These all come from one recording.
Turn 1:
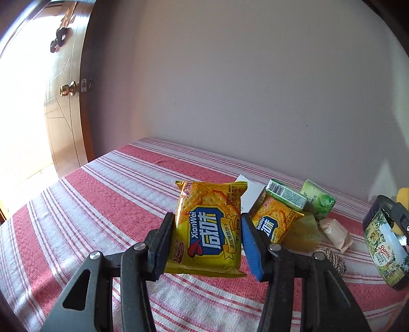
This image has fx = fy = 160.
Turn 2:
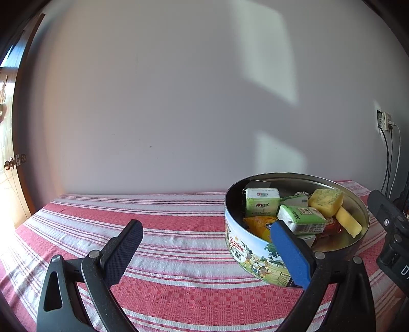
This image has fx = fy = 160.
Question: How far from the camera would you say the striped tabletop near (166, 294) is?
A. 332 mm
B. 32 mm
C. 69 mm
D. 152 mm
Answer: D. 152 mm

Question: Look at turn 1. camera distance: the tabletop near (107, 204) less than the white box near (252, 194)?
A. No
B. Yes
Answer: A. No

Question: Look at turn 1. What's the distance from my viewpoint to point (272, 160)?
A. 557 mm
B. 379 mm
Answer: B. 379 mm

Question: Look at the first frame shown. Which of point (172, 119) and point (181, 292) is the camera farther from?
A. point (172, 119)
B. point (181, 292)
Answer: A. point (172, 119)

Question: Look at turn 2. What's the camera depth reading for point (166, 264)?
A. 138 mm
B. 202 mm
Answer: B. 202 mm

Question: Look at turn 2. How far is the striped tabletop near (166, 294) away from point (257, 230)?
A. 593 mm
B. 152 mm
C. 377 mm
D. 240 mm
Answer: B. 152 mm

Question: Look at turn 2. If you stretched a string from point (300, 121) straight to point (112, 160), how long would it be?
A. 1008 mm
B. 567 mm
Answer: B. 567 mm

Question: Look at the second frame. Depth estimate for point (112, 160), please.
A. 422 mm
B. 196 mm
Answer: A. 422 mm

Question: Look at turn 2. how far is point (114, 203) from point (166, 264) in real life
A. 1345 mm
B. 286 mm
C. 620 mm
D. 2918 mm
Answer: B. 286 mm

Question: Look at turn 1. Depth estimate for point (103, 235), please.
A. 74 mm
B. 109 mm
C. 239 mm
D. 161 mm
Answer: D. 161 mm

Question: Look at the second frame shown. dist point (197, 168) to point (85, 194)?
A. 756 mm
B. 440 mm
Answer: B. 440 mm

